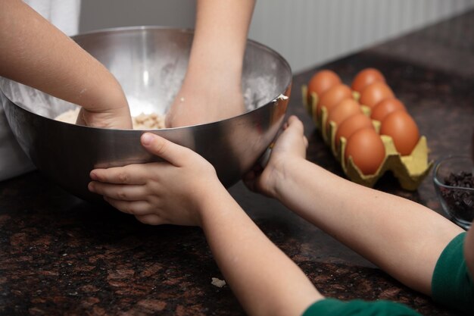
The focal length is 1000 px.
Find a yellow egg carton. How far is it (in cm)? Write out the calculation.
Location: (391, 160)
Endpoints: (304, 104), (423, 178)
Span in the image = √((423 − 304)² + (178 − 104)²) = 140 px
Real span ≈ 15.8 cm
Distance = focal length × real span ÷ span in the image = 1000 × 15.8 ÷ 140 = 112.9 cm
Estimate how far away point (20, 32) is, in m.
0.885
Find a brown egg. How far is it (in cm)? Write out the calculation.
Location: (366, 150)
Endpoints: (360, 129), (372, 173)
Span in the image = √((372 − 360)² + (173 − 129)²) = 46 px
Real span ≈ 5.1 cm
Distance = focal length × real span ÷ span in the image = 1000 × 5.1 ÷ 46 = 110.9 cm
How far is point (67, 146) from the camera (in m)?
0.942
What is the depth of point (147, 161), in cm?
93.9
